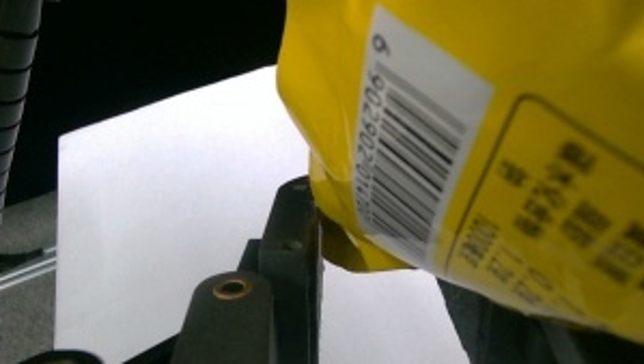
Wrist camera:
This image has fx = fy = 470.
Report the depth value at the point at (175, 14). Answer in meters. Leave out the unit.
0.902

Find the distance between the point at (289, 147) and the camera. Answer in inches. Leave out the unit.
13.3

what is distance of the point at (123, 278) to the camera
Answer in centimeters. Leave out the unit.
27.8

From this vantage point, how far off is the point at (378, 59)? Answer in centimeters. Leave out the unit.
5.4

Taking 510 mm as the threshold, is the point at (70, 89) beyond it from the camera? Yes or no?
yes

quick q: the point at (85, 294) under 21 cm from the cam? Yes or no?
no

